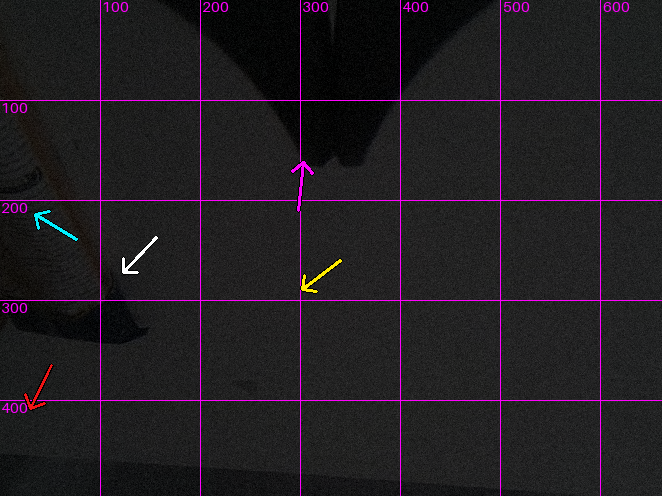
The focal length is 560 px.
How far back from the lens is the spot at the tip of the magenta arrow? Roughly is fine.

around 0.31 m

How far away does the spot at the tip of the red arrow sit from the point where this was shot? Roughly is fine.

around 0.57 m

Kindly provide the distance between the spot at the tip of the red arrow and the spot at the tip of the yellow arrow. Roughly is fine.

around 0.35 m

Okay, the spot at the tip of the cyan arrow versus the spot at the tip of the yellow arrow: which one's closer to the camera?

the spot at the tip of the cyan arrow

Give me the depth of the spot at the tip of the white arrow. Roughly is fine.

around 0.39 m

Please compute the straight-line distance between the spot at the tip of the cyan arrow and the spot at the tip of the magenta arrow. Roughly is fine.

around 0.15 m

